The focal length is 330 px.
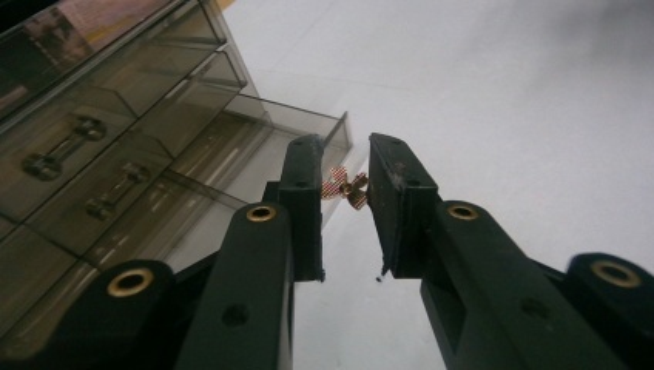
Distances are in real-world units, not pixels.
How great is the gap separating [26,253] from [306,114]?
0.534ft

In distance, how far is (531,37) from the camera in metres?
0.27

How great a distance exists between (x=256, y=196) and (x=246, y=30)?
25.6 cm

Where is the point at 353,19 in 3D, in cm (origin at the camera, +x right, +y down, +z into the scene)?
(2.7, -17.8, 35.1)

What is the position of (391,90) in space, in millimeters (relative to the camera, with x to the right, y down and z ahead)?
(50, -77, 265)

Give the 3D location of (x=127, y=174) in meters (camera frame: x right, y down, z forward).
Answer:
(-0.108, -0.006, 0.178)

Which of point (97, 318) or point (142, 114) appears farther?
point (142, 114)

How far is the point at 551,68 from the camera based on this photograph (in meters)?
0.24

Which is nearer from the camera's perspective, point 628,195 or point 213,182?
point 628,195

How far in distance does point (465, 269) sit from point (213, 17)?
20.8 centimetres

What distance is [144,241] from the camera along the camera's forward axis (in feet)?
0.71

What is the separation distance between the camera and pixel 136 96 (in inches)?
6.92

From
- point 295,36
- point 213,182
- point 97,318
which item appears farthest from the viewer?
point 295,36

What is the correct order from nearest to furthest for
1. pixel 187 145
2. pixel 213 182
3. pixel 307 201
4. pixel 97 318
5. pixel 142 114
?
pixel 97 318
pixel 307 201
pixel 142 114
pixel 187 145
pixel 213 182

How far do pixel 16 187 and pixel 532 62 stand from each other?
0.32 metres

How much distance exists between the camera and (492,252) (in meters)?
0.06

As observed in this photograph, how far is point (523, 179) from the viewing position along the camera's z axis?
19.0 cm

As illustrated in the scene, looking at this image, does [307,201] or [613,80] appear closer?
[307,201]

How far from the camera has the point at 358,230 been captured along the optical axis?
0.629ft

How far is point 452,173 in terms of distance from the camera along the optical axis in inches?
7.97

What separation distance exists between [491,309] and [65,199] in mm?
185

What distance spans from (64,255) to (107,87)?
86 mm

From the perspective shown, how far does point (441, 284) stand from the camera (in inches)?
2.95
